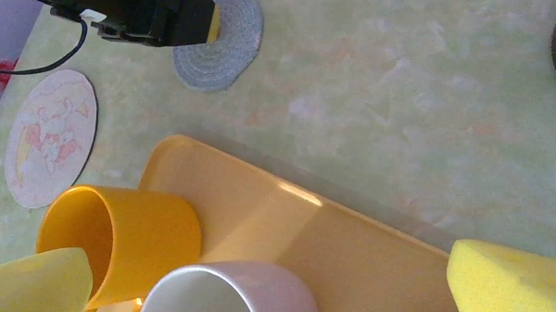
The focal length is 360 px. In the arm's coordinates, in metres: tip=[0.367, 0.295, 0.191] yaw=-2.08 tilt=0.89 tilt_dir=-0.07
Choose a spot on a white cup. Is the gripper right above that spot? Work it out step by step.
White cup: pixel (227, 308)
Spot straight below the gripper: (393, 252)
Gap right in the picture ≈ -0.106 m
Gap up in the picture ≈ -0.033 m
Picture right, in the arm's axes = (cos(yaw), sin(yaw)) = (cos(-2.08), sin(-2.08)) = (-0.487, -0.873)
Picture up, in the arm's axes = (-sin(yaw), cos(yaw)) = (0.873, -0.487)
Move = gap right × picture right + gap up × picture up = -0.106 × (-0.487, -0.873) + (-0.033) × (0.873, -0.487) = (0.023, 0.109) m
Goal = tip + move = (0.367, 0.295) + (0.023, 0.109) = (0.390, 0.404) m
Distance to move = √(0.023² + 0.109²) = 0.111 m
Lined up (within 0.02 m)? 0.111 ≥ 0.02, so no
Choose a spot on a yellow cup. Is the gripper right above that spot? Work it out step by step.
Yellow cup: pixel (121, 235)
Spot straight below the gripper: (393, 252)
Gap right in the picture ≈ -0.144 m
Gap up in the picture ≈ 0.014 m
Picture right, in the arm's axes = (cos(yaw), sin(yaw)) = (cos(-2.08), sin(-2.08)) = (-0.487, -0.873)
Picture up, in the arm's axes = (-sin(yaw), cos(yaw)) = (0.873, -0.487)
Move = gap right × picture right + gap up × picture up = -0.144 × (-0.487, -0.873) + 0.014 × (0.873, -0.487) = (0.082, 0.119) m
Goal = tip + move = (0.367, 0.295) + (0.082, 0.119) = (0.449, 0.414) m
Distance to move = √(0.082² + 0.119²) = 0.145 m
Lined up (within 0.02 m)? 0.145 ≥ 0.02, so no
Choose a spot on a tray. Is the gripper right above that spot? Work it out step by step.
Tray: pixel (334, 241)
Spot straight below the gripper: (393, 252)
Gap right in the picture ≈ -0.039 m
Gap up in the picture ≈ 0.009 m
Picture right, in the arm's axes = (cos(yaw), sin(yaw)) = (cos(-2.08), sin(-2.08)) = (-0.487, -0.873)
Picture up, in the arm's axes = (-sin(yaw), cos(yaw)) = (0.873, -0.487)
Move = gap right × picture right + gap up × picture up = -0.039 × (-0.487, -0.873) + 0.009 × (0.873, -0.487) = (0.027, 0.030) m
Goal = tip + move = (0.367, 0.295) + (0.027, 0.030) = (0.394, 0.325) m
Distance to move = √(0.027² + 0.030²) = 0.040 m
Lined up (within 0.02 m)? 0.040 ≥ 0.02, so no
